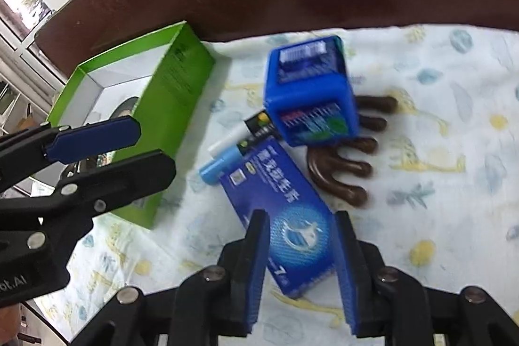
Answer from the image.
Query: Which side edge of the frame is the patterned cloth located at (487,188) farthest from: right or left?
(A) left
(B) right
Result: (A)
Query: Sharing only one half of the picture, right or left, which half would mostly show the patterned cloth located at (487,188)?
(A) right
(B) left
Result: (A)
